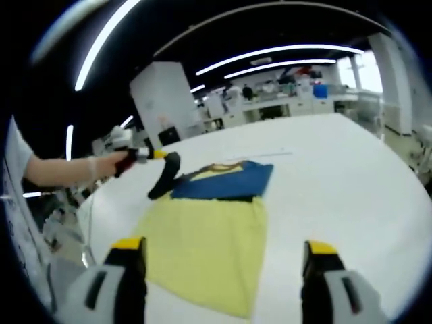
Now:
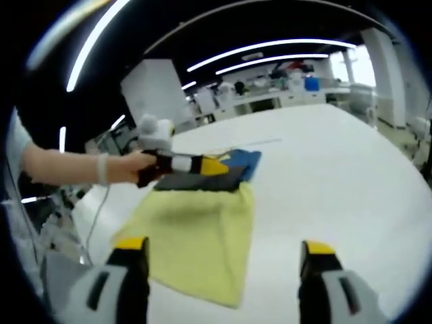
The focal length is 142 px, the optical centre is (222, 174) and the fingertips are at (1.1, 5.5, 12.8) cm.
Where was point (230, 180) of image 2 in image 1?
[243, 193]
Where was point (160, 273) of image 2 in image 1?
[167, 279]
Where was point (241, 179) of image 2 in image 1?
[254, 193]
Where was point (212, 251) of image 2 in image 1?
[224, 261]
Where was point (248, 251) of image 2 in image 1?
[261, 263]
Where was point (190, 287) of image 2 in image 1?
[200, 295]
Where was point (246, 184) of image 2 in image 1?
[259, 199]
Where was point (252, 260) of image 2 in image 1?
[264, 272]
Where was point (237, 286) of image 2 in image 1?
[248, 298]
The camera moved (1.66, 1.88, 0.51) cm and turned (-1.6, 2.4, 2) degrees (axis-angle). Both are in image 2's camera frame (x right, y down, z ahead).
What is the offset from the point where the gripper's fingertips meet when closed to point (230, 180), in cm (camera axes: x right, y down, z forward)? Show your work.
In image 1: (243, 193)
Lens distortion: small
With the camera's turn undone = (243, 193) rotated by (1.6, -2.4, -2) degrees = (237, 188)
Parallax in y = 188 - 180 = 8 px, too small to triangulate
Estimated depth ≈ 32.3 cm
Right of the camera = (x - centre x) × depth / focal length = (230 - 222) × 32.3 / 142 = 1.8 cm
Down from the camera = (y - centre y) × depth / focal length = (180 - 174) × 32.3 / 142 = 1.4 cm
From the fingertips = (right, down, depth) - fingertips = (1.8, 1.4, 32.3) - (1.1, 5.5, 12.8) = (0.7, -4.1, 19.5) cm
Between the fingers? no
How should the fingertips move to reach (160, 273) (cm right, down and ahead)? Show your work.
In image 1: (167, 279)
Lens distortion: too large to triangulate
Estimated depth ≈ 18.0 cm
Right of the camera ≈ -10.4 cm
Down from the camera ≈ 16.6 cm
From the fingertips = (right, down, depth) - fingertips = (-10.4, 16.6, 18.0) - (1.1, 5.5, 12.8) = (-11.5, 11.1, 5.2) cm
Between the fingers? no
